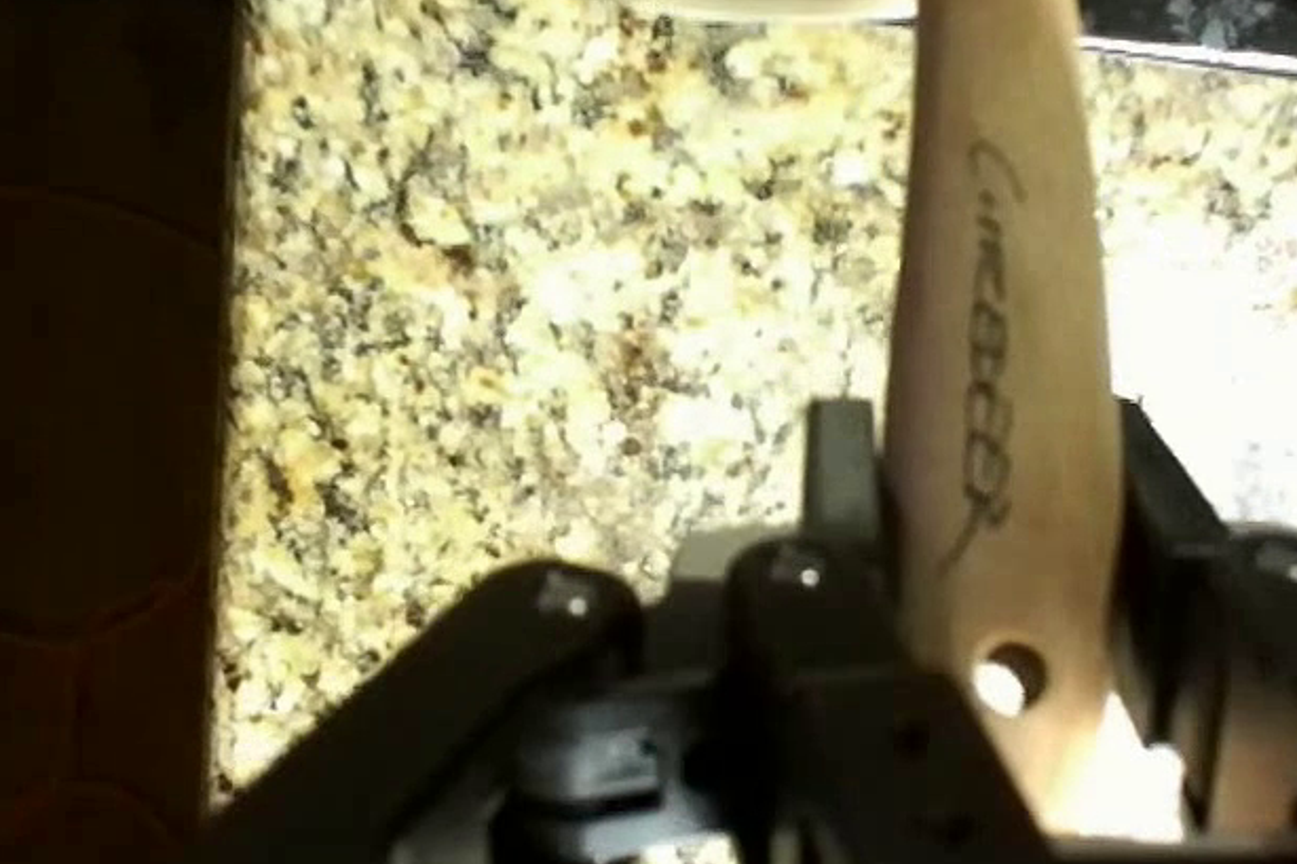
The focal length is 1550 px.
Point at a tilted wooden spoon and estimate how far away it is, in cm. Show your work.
Position in the image: (1008, 231)
Endpoints: (908, 211), (1096, 210)
Size in pixels = sqrt((1096 - 908)^2 + (211 - 210)^2) = 188 px
True size: about 1.9 cm
Distance from the camera = focal length * true size / size in pixels = 1550 * 1.9 / 188 = 15.7 cm
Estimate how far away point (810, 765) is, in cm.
9.6
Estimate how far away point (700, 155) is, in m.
0.376
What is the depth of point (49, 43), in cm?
116.5
